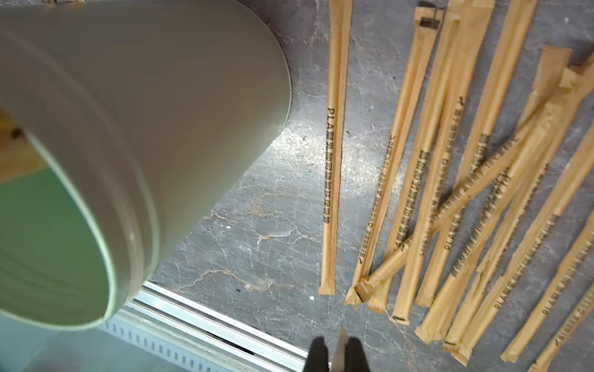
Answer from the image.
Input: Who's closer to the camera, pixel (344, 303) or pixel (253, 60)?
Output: Pixel (253, 60)
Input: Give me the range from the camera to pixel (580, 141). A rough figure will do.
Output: 0.18 m
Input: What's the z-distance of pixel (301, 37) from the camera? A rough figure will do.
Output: 0.21 m
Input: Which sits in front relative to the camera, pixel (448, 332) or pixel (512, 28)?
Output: Pixel (512, 28)
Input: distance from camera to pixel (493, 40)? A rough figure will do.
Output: 0.17 m
